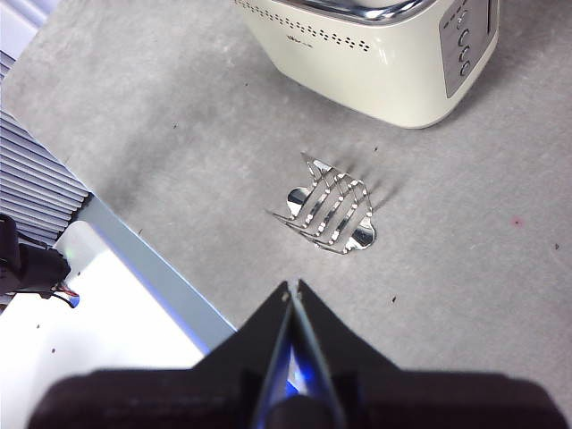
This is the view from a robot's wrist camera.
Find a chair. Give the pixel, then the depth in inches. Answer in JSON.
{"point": null, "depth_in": null}

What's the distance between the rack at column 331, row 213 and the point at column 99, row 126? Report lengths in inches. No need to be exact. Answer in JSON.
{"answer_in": 17}

